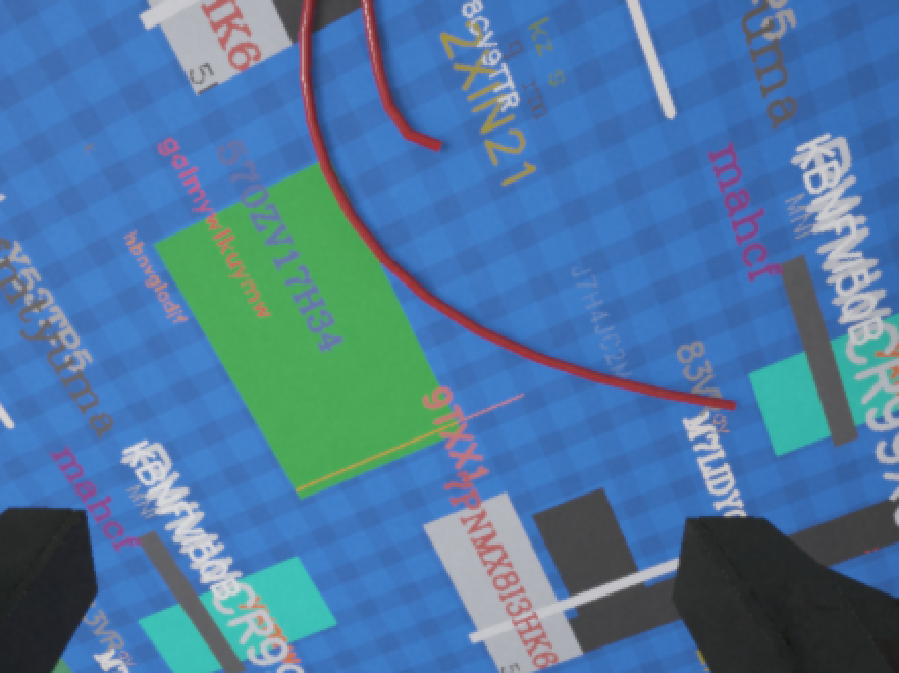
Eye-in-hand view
What move do the gripper fingers need, in their own frame, to reach the point at (x=9, y=151)?
0.18 m left, 0.03 m up and 0.27 m forward, gripper frame.

